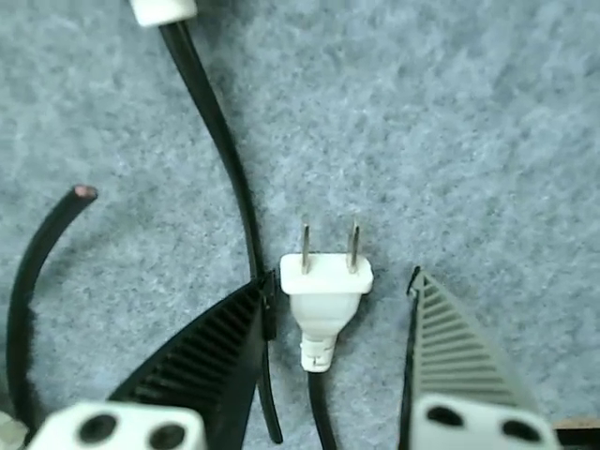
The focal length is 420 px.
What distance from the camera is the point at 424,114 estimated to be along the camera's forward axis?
0.328 feet

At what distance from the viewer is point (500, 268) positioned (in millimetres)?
122

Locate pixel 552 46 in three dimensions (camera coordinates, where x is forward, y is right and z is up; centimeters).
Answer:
(9.3, 5.5, 3.9)

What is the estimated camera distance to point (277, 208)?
0.111 meters

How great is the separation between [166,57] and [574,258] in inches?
4.71

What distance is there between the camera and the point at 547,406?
0.151 meters

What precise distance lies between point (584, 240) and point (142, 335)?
0.132m

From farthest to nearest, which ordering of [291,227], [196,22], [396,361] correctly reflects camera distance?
[396,361] > [291,227] > [196,22]

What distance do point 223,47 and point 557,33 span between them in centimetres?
7.2

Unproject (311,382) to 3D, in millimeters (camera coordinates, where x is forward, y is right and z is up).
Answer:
(141, 4, -52)

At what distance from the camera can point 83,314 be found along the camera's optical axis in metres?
0.127

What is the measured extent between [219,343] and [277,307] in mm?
32

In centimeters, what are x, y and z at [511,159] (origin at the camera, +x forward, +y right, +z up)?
(10.6, 5.3, 1.6)

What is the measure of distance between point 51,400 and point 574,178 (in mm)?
175

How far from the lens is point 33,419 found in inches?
5.89

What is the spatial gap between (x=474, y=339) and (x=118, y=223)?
9.2cm

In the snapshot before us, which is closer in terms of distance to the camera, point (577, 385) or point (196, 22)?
point (196, 22)

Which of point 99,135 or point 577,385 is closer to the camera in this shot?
point 99,135

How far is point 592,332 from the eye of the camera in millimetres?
134

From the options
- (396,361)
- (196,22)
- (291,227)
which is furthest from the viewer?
(396,361)

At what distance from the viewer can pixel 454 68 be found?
0.095 m

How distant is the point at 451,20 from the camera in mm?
90

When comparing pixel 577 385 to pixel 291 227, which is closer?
pixel 291 227
